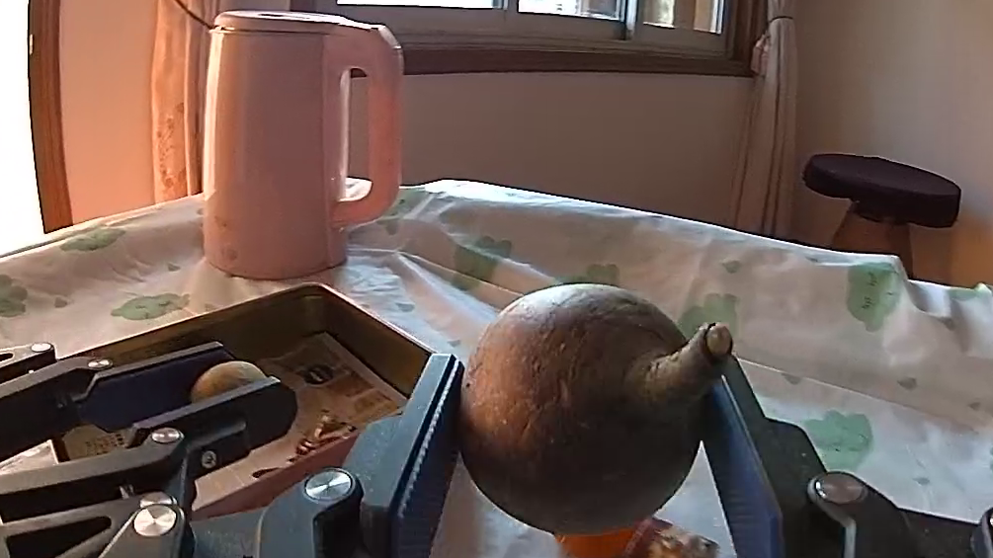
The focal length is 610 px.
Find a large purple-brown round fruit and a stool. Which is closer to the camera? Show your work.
Large purple-brown round fruit: at (584, 389), depth ~ 9.5 cm
Stool: at (886, 194), depth ~ 183.8 cm
Comparison: 9.5 < 183.8
Closer: large purple-brown round fruit
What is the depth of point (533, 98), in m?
1.629
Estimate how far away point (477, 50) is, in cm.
145.4
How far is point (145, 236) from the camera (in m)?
0.452
